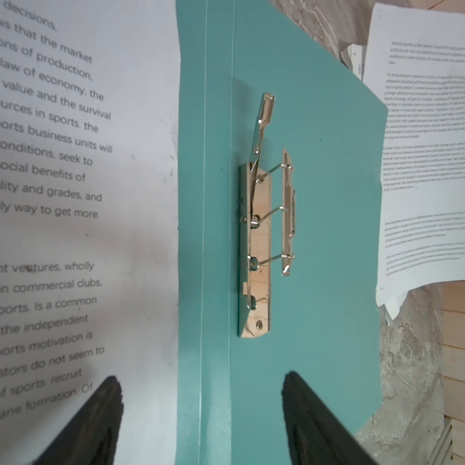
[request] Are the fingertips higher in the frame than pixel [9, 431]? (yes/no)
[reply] yes
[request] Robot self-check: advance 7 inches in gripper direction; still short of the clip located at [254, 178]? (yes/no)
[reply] no
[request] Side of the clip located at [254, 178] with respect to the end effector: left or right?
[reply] right
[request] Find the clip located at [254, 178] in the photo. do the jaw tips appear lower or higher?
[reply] lower
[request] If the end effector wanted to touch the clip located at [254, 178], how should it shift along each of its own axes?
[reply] 1.3 inches to the right, then 1.9 inches up, then 3.5 inches forward
